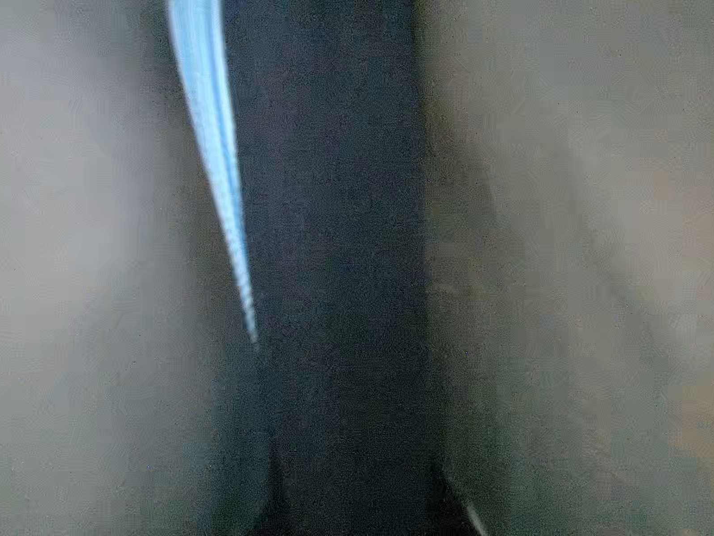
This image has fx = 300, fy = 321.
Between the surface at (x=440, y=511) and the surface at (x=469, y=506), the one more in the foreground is the surface at (x=440, y=511).
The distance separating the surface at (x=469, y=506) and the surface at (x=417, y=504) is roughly 3.5 cm.
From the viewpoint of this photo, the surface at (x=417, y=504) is 6.6 cm away.
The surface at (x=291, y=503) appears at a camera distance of 6.4 cm.
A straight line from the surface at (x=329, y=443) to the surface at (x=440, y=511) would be 2.6 cm long.
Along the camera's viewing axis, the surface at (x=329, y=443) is 6.2 cm out.
